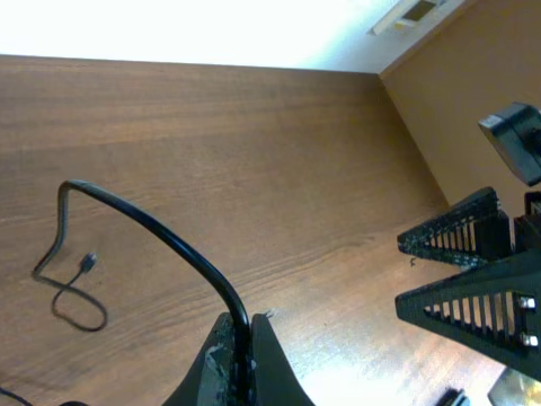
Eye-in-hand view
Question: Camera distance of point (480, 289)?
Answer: 19.2 centimeters.

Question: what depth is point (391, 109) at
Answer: 103.4 centimeters.

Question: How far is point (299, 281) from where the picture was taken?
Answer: 60.3 centimeters.

